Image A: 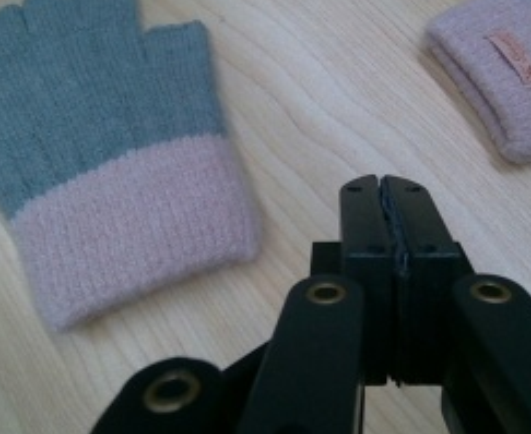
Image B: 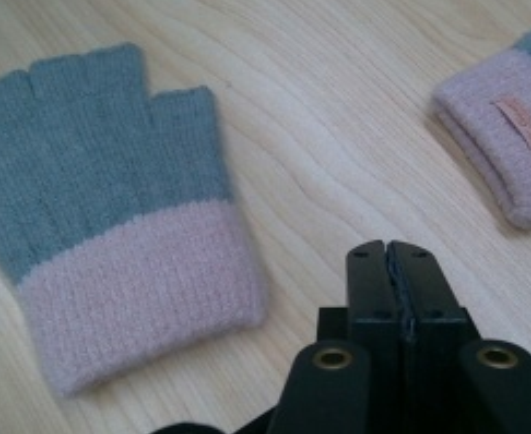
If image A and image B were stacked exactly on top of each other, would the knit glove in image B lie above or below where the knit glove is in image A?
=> below
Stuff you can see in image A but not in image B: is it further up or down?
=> down
